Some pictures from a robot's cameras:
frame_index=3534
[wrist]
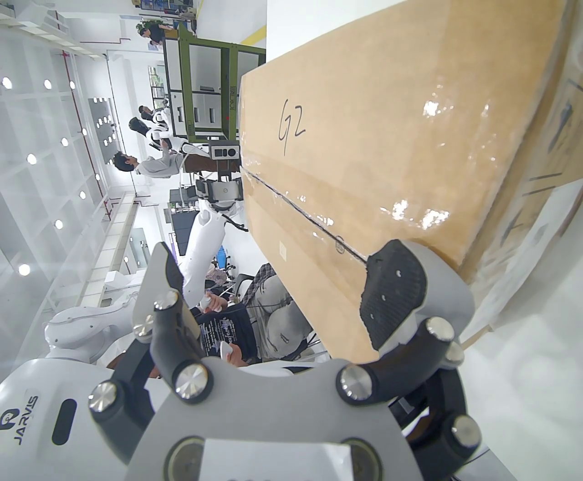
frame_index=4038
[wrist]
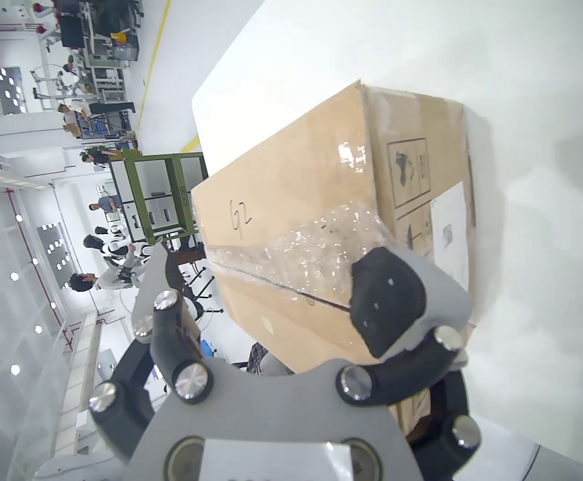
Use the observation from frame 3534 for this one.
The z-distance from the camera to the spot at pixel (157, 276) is 4 inches.
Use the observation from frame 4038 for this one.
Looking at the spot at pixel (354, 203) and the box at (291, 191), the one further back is the box at (291, 191).
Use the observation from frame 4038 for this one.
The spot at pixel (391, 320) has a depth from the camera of 3 inches.
